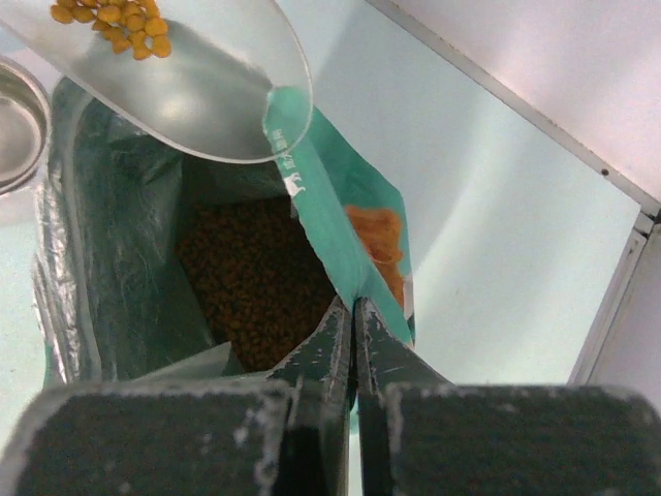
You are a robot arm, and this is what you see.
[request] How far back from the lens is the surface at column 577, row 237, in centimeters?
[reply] 58.0 cm
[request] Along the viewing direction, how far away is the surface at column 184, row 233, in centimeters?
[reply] 42.9 cm
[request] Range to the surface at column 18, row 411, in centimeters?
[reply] 43.4 cm
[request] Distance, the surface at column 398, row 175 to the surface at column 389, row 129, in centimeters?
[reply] 5.6 cm
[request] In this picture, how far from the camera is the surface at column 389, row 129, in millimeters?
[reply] 533 mm
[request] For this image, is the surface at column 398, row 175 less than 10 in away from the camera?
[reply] no
